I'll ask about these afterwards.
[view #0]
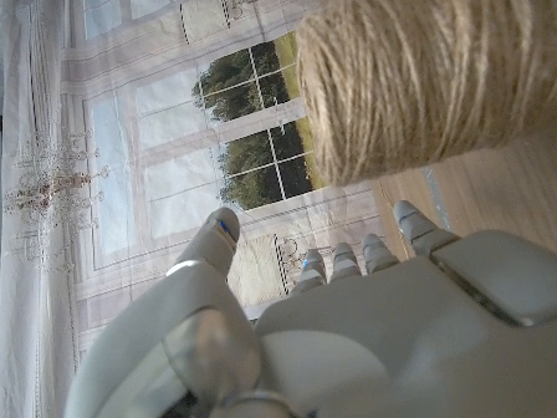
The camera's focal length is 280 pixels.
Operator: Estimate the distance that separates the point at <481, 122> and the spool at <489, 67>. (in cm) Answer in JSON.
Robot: {"value_cm": 1.7}
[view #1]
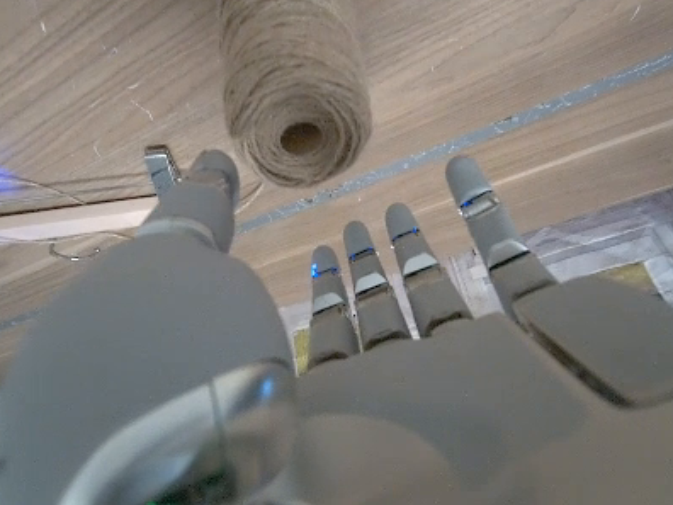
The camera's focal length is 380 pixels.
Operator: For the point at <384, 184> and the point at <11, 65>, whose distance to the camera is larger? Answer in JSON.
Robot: {"value": "point at <384, 184>"}
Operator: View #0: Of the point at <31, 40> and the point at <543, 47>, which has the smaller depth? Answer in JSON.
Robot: {"value": "point at <543, 47>"}
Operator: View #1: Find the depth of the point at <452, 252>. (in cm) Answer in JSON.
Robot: {"value_cm": 58.5}
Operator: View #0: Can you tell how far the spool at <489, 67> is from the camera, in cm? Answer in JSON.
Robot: {"value_cm": 8.4}
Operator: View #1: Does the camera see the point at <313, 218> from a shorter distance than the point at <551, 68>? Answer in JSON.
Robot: {"value": false}
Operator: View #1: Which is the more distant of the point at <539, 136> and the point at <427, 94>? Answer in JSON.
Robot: {"value": "point at <539, 136>"}
